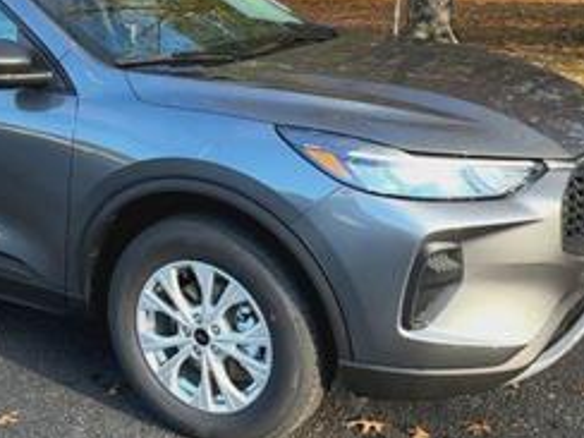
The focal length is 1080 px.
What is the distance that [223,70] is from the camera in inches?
143

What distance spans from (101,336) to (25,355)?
0.34 metres

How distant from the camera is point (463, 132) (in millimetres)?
3238

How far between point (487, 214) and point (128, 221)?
116cm

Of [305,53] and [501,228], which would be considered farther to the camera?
[305,53]

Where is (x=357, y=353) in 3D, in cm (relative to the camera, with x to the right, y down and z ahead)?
(18, 39, 320)

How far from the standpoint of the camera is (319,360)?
3.32 metres

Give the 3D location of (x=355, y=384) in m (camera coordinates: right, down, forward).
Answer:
(0.18, 0.49, 3.28)

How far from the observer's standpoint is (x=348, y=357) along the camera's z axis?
127 inches

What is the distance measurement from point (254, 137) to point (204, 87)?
1.02ft

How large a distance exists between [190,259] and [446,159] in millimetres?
846

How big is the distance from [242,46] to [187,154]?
0.85 m

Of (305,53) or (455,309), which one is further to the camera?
(305,53)

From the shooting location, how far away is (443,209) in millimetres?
3104

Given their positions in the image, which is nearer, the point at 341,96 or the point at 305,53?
the point at 341,96

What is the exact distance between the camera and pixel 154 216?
352 cm

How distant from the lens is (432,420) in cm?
373

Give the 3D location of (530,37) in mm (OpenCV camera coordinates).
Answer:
(2990, -2322, 14295)

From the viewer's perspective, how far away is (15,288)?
12.8ft

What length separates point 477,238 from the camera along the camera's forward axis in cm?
313

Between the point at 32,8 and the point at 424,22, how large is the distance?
839cm
